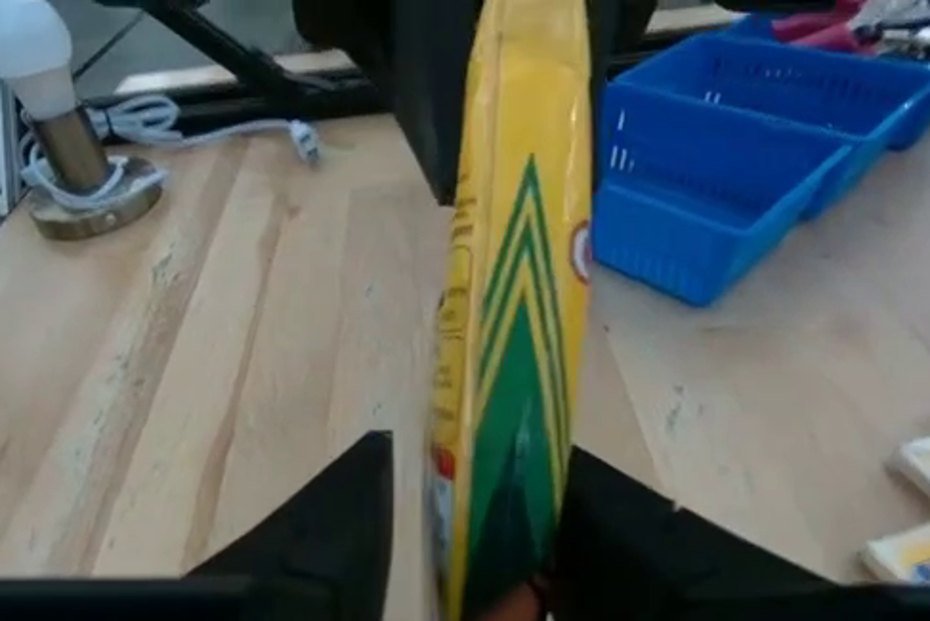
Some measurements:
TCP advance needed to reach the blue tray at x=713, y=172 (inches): 11.3
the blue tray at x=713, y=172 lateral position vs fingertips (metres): right 0.181
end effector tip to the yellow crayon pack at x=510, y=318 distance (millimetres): 41
